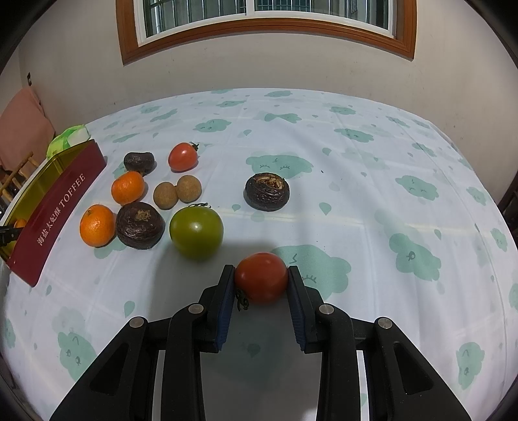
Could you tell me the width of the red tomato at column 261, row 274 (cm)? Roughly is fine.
3 cm
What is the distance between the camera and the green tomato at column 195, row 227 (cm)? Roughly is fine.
12 cm
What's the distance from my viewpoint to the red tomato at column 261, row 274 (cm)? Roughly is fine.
11 cm
